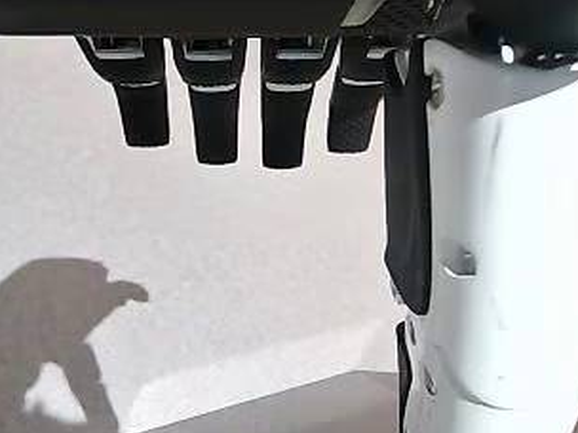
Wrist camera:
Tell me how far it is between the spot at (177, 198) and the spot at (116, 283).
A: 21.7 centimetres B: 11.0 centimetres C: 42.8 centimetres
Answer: B
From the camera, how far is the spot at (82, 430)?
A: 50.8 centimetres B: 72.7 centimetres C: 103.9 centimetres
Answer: A
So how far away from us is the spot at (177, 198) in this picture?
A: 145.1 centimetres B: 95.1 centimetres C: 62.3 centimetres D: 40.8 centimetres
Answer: C
